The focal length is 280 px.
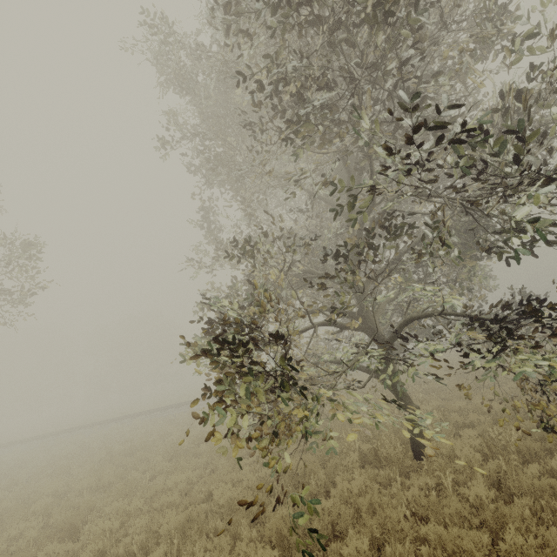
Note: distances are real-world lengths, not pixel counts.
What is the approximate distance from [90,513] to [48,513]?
1.37 m

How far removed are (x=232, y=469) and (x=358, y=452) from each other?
4.21 metres

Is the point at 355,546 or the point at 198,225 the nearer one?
the point at 355,546

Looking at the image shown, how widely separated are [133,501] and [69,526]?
1.59 meters

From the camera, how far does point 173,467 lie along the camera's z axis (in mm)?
10094

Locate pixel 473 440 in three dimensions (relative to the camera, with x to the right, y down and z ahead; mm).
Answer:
(5300, 4403, 7555)

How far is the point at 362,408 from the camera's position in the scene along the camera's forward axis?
4.34 metres

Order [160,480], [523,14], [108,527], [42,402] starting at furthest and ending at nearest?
1. [42,402]
2. [160,480]
3. [108,527]
4. [523,14]

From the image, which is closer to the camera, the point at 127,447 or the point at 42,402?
the point at 127,447

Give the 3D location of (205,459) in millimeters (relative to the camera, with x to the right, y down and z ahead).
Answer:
(-2699, 6740, 10344)

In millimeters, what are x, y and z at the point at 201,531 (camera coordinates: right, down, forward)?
(-1655, 5433, 5984)

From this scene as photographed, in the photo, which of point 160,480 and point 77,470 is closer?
point 160,480

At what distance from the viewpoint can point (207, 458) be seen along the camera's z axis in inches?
412

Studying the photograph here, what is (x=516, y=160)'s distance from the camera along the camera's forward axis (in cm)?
321

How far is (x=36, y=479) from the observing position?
12.9 metres

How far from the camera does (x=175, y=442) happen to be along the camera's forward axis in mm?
13938

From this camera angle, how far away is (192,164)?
1034 centimetres

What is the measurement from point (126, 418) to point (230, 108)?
25867 mm

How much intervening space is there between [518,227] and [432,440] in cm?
594

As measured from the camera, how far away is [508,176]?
334 centimetres

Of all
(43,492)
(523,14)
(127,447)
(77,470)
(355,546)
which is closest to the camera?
(523,14)

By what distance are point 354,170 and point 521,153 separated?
15.2 feet
